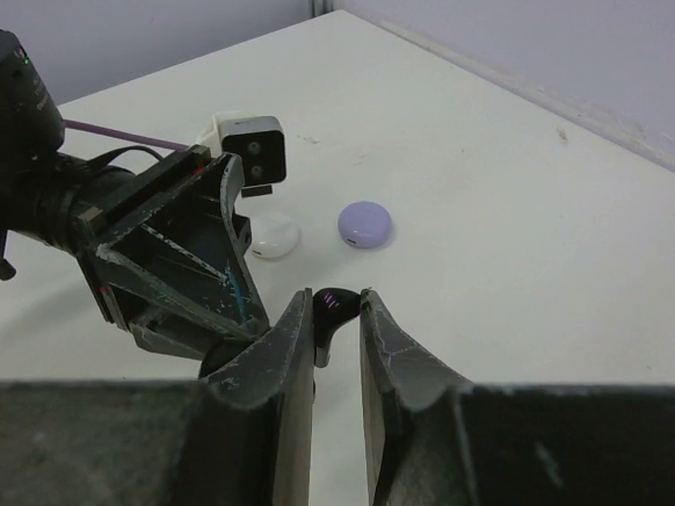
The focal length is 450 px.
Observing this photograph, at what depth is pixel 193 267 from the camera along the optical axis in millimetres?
211

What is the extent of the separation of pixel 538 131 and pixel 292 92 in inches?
12.19

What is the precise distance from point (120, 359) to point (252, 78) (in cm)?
41.7

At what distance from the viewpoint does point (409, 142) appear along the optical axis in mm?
516

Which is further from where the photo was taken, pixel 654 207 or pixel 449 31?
pixel 449 31

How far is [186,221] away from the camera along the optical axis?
23.3 centimetres

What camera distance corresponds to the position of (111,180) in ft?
0.813

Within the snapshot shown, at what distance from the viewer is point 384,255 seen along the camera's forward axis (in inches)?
16.00

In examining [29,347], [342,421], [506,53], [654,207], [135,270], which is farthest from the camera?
[506,53]

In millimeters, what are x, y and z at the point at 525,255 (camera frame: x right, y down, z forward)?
(170, 3, 405)

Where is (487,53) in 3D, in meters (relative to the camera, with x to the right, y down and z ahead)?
(0.199, -0.263, 0.589)

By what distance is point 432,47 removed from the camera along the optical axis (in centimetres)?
65.0

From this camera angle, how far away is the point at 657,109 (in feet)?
1.524

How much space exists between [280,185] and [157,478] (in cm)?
45.0

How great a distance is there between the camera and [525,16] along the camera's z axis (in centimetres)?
52.3

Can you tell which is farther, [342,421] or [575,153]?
[575,153]

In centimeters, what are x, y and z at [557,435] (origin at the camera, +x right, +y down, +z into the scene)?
(1.5, 1.3, 3.1)

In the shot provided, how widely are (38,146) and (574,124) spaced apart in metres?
0.544

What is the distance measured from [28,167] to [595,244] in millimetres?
442

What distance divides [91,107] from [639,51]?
630 millimetres

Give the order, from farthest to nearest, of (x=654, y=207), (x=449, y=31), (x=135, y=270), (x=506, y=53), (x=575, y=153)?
1. (x=449, y=31)
2. (x=506, y=53)
3. (x=575, y=153)
4. (x=654, y=207)
5. (x=135, y=270)

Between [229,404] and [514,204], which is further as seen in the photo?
[514,204]

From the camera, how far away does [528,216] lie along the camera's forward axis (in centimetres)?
43.8
